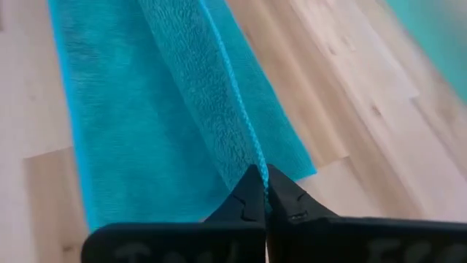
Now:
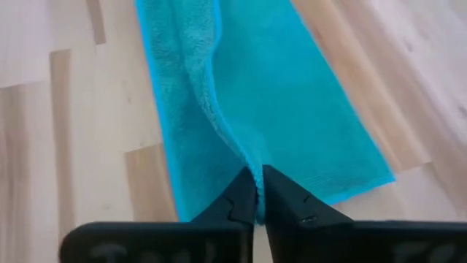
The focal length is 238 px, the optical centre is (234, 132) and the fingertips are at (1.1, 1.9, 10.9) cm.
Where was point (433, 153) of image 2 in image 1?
[350, 148]
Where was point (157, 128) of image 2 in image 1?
[67, 130]
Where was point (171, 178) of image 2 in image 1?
[83, 184]
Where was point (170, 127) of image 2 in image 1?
[82, 127]
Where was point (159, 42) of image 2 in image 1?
[72, 33]
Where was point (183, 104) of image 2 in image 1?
[101, 100]
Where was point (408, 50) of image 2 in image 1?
[331, 53]
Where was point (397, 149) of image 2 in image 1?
[319, 145]
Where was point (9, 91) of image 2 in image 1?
out of view
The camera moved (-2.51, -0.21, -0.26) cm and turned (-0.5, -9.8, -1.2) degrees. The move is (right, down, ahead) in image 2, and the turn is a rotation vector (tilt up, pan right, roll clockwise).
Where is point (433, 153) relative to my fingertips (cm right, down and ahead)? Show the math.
In image 1: (350, 148)
Lens distortion: small
With the camera's turn undone = (350, 148) rotated by (0.5, 9.8, 1.2) degrees = (405, 151)
Parallax in x = 405 - 433 = -28 px
Pixels from centre = 405 - 234 = 171 px
Depth = (focal length × move right - pixels from centre × move ahead) / parallax = (238 × (-2.51) - 171 × (-0.26)) / (-28) = (-597.38 - (-44.46)) / (-28) = -552.92 / (-28) = 19.7 cm
Right of the camera ≈ 16.7 cm
Down from the camera ≈ 1.7 cm
Offset = (right, down, depth) - fingertips = (16.7, 1.7, 19.7) - (1.1, 1.9, 10.9) = (15.6, -0.2, 8.8) cm
Would the fingertips close on that exact spot? no
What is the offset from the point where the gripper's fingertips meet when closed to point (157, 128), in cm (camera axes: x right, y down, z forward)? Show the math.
In image 1: (67, 130)
Lens distortion: small
With the camera's turn undone = (67, 130) rotated by (0.5, 9.8, 1.2) degrees = (122, 125)
Parallax in x = 122 - 157 = -35 px
Pixels from centre = 122 - 234 = -112 px
Depth = (focal length × move right - pixels from centre × move ahead) / parallax = (238 × (-2.51) - (-112) × (-0.26)) / (-35) = (-597.38 - 29.12) / (-35) = -626.5 / (-35) = 17.9 cm
Right of the camera = (x - centre x) × depth / focal length = (157 - 234) × 17.9 / 238 = -5.8 cm
Down from the camera = (y - centre y) × depth / focal length = (128 - 132) × 17.9 / 238 = -0.3 cm
Offset = (right, down, depth) - fingertips = (-5.8, -0.3, 17.9) - (1.1, 1.9, 10.9) = (-6.9, -2.2, 7.0) cm
Would the fingertips close on that exact spot? no
